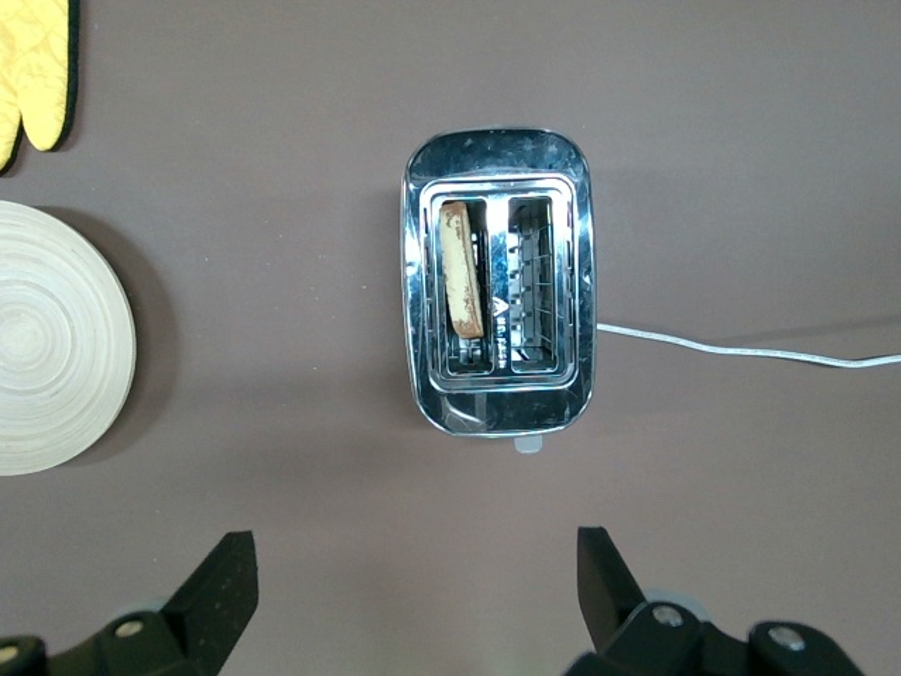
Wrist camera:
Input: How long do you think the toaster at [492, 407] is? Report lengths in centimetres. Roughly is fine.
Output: Around 25 centimetres
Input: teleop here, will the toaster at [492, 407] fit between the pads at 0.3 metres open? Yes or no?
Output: Yes
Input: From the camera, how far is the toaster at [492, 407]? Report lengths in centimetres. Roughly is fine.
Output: Around 45 centimetres
